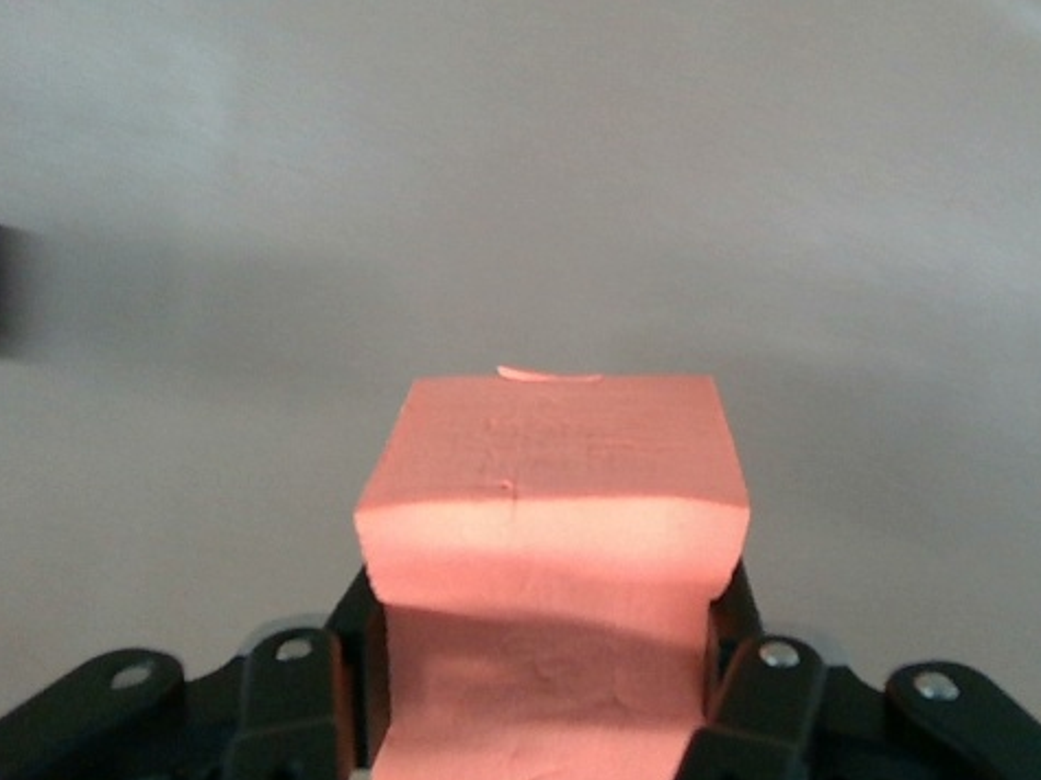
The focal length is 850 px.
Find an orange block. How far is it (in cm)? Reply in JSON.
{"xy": [553, 520], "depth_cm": 12.8}
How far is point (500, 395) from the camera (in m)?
0.164
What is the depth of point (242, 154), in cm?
39.0
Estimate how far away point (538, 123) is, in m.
0.400
